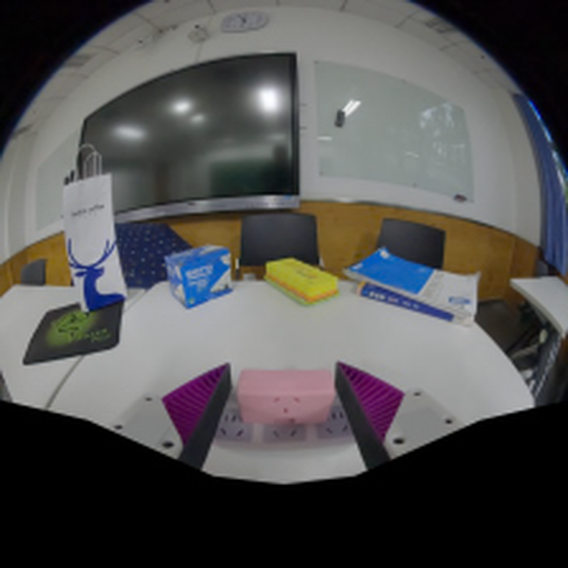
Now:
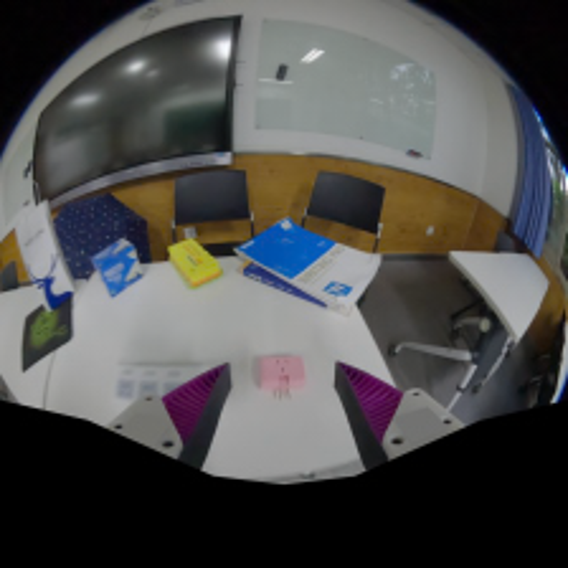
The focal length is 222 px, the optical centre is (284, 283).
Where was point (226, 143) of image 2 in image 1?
[295, 186]
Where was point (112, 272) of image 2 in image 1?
[197, 274]
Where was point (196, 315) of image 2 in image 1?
[322, 331]
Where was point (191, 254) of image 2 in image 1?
[300, 270]
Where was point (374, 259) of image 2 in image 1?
[471, 280]
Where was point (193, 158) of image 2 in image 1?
[260, 199]
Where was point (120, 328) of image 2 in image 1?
[206, 341]
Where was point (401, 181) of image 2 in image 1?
[452, 227]
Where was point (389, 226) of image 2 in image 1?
hidden
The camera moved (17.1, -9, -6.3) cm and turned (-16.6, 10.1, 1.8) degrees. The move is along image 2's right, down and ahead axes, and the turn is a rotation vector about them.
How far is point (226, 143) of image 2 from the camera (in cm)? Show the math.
Match in image 1: (295, 186)
Lens distortion: too large to triangulate
Estimated depth ≈ 108.9 cm
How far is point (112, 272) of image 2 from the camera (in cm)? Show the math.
Match in image 1: (197, 274)
Lens distortion: too large to triangulate
Estimated depth ≈ 39.7 cm
